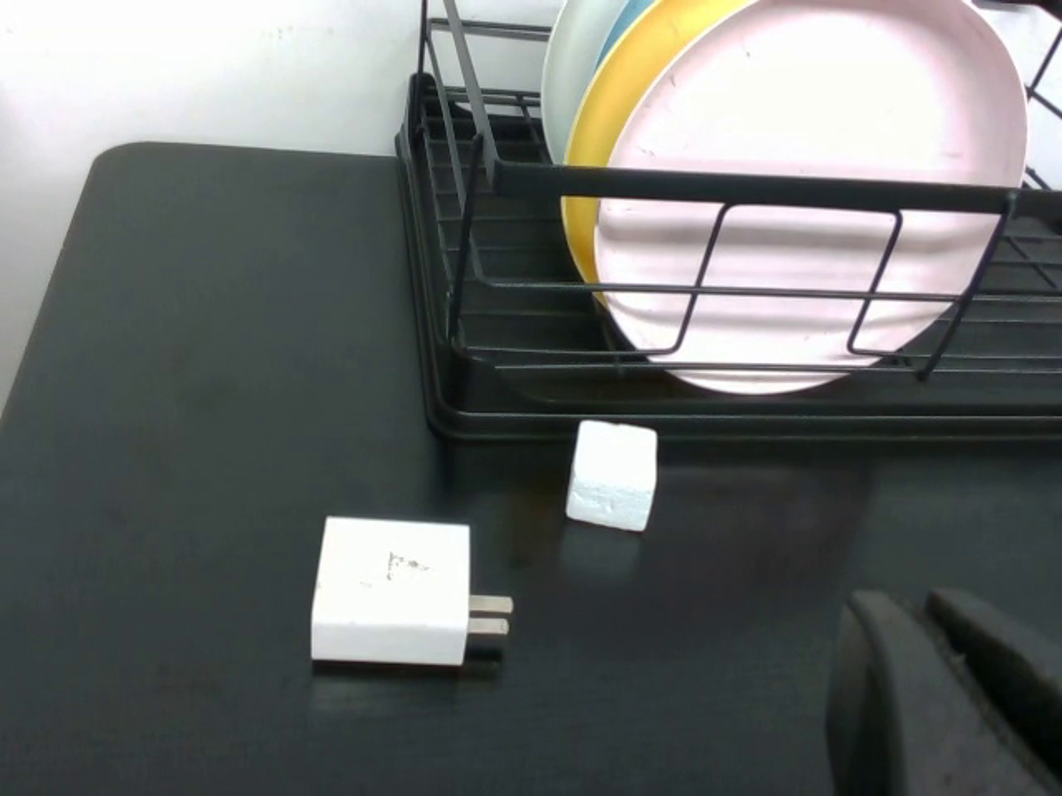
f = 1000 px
> If a laser dot intended for the white charger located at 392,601 fell on the white cube located at 614,465, would the dot be off to the left or right of where it should be?
Right
> Which side of the white charger, left or right in the image, would need padding to protect it from a sideways knock against the white cube located at 614,465?
Right
